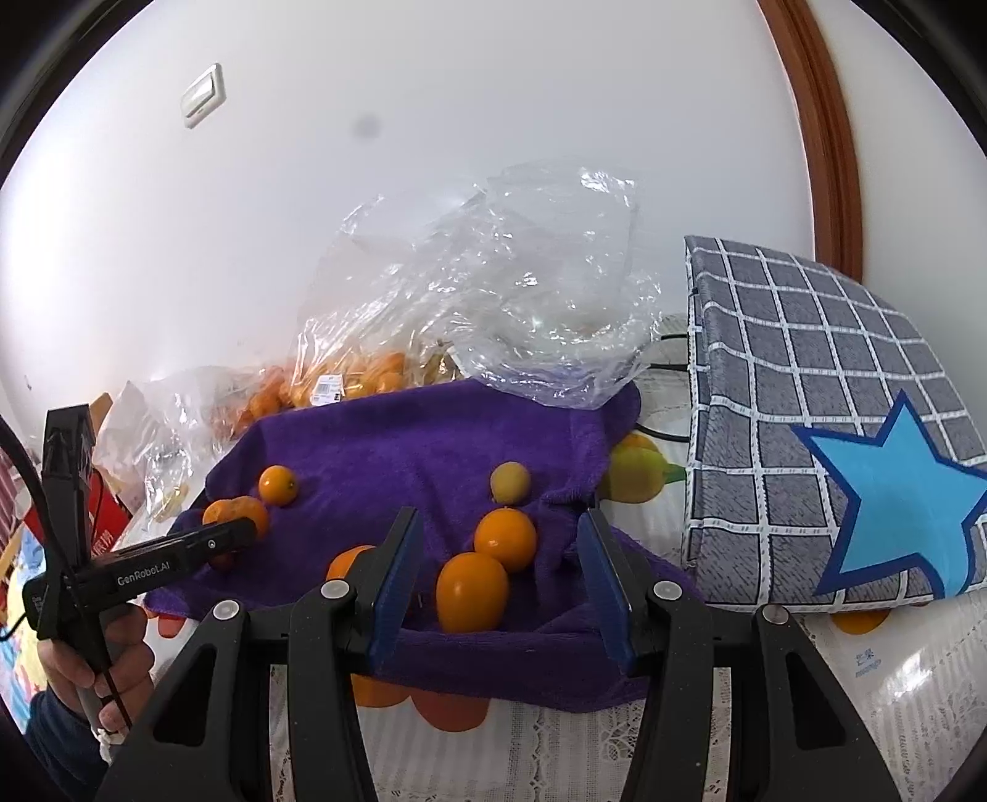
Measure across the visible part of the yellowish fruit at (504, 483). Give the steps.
True size ~ 2.4 cm
Edges: (490, 483), (530, 483)
Apparent size = 530 - 490 = 40 px
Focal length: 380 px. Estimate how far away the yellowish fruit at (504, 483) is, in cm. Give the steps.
Distance from the camera = focal length * true size / apparent size = 380 * 2.4 / 40 = 22.8 cm
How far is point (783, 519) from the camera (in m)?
0.140
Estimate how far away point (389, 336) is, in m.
0.398
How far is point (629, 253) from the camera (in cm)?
22.7
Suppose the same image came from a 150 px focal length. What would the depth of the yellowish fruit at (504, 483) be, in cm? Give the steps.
Distance from the camera = focal length * true size / apparent size = 150 * 2.4 / 40 = 9.0 cm
